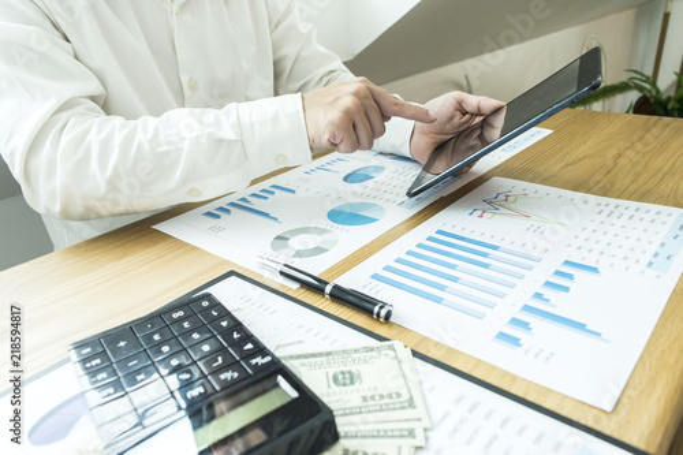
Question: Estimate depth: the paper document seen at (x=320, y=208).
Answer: 588 mm.

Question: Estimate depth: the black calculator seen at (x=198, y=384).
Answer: 356 mm.

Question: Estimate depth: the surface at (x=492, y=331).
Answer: 397 mm.

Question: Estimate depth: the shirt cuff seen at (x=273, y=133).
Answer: 589 mm.

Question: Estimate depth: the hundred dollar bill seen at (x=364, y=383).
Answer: 364 mm.

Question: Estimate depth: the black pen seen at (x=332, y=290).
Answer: 440 mm.

